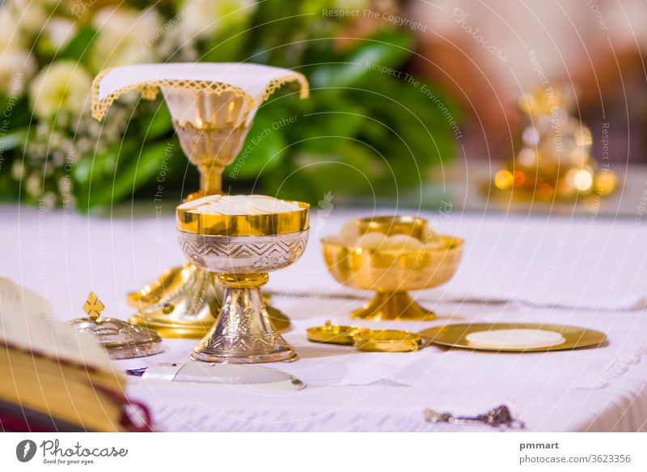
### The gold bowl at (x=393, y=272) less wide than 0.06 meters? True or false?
False.

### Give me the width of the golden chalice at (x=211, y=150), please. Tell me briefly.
The golden chalice at (x=211, y=150) measures 0.12 meters across.

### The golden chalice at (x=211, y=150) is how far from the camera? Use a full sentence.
The picture puts the golden chalice at (x=211, y=150) at a depth of 1.25 meters.

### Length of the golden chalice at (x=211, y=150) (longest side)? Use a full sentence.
The real-world length of the golden chalice at (x=211, y=150) comes to approximately 0.23 meters.

